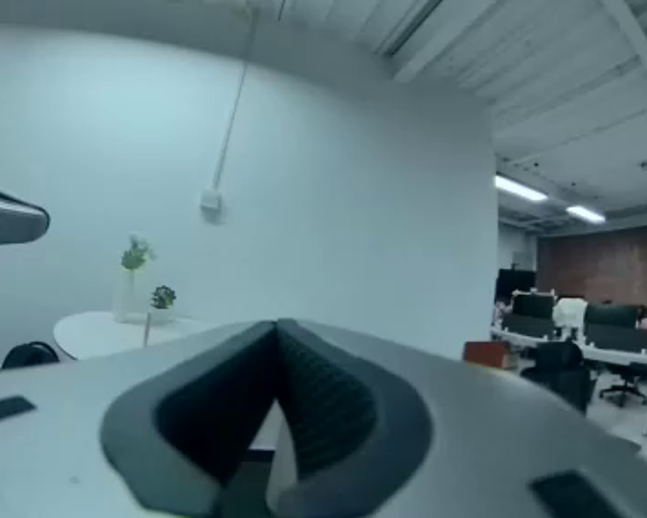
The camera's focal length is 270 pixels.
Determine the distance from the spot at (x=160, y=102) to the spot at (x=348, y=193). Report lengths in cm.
114

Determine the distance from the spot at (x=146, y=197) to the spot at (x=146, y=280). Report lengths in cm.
40

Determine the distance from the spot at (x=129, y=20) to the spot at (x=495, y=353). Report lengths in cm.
332

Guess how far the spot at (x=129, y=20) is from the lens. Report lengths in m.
0.96

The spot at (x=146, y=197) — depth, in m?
1.13

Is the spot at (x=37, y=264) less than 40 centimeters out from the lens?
No.

